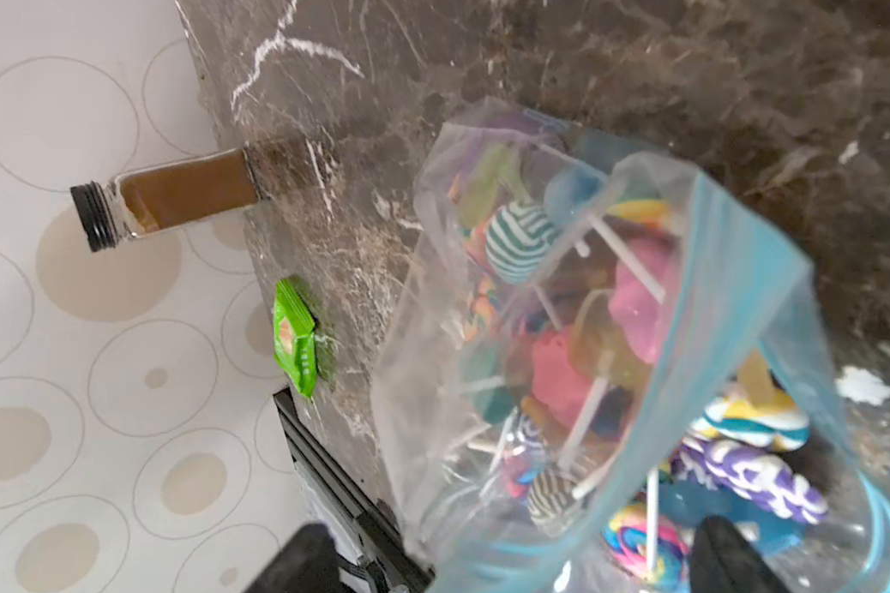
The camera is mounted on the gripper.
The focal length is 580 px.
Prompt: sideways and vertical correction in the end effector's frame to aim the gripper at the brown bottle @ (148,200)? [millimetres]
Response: 243 millimetres left / 71 millimetres down

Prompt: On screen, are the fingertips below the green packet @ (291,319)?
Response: yep

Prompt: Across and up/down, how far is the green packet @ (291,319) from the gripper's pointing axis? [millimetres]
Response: 161 millimetres left / 154 millimetres down

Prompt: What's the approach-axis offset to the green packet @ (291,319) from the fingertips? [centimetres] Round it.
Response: about 27 centimetres

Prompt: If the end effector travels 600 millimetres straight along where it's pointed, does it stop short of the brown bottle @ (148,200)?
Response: nope

